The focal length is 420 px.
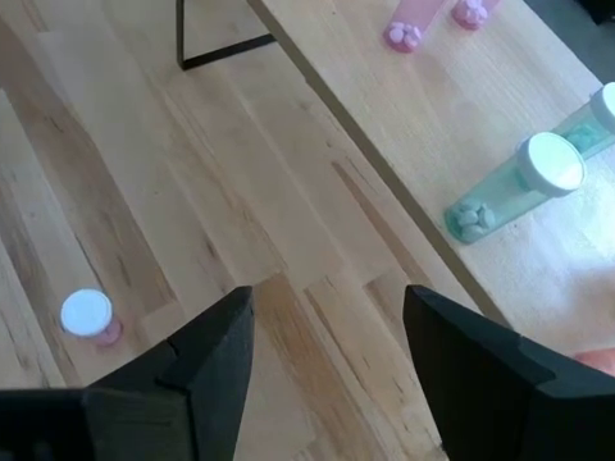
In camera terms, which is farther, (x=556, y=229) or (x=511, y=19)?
(x=511, y=19)

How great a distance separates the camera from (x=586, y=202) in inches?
9.64

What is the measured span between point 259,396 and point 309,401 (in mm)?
38

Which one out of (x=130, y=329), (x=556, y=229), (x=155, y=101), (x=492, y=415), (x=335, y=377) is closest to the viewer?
(x=492, y=415)

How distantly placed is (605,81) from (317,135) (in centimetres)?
224.8

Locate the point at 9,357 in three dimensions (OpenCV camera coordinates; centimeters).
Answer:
(-19.5, 8.3, 26.3)

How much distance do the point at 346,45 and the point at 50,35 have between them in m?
0.287

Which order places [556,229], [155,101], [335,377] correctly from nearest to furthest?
[556,229] → [335,377] → [155,101]

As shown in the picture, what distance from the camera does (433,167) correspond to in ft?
0.738

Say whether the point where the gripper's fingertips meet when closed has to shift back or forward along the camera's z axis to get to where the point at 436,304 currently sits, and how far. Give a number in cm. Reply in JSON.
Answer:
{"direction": "back", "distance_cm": 1.7}

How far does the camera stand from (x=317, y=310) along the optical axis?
0.334 meters

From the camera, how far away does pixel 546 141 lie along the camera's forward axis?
0.162 metres

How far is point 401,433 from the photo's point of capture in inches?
12.47

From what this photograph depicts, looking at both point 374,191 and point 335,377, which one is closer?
point 335,377

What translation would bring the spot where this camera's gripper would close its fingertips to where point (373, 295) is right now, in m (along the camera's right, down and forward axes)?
(0.048, 0.036, 0.243)

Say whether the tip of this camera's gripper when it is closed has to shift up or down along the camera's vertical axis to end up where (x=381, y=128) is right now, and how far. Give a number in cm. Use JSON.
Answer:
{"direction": "up", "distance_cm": 7.4}

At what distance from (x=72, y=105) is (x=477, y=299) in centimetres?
34.3

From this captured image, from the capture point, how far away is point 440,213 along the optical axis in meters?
0.214

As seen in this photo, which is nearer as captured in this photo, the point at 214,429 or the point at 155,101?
the point at 214,429

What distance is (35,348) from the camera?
0.883ft

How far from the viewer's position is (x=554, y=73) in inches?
11.26

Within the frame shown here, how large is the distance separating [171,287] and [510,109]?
26.2 cm

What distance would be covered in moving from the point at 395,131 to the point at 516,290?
10.3 centimetres

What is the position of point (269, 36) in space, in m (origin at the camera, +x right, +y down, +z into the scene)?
(-0.040, -0.202, 0.431)

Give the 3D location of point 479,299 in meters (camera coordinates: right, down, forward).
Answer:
(0.084, 0.034, 0.205)

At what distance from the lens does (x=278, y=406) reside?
0.299 m

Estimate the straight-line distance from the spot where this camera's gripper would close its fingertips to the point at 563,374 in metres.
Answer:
0.056
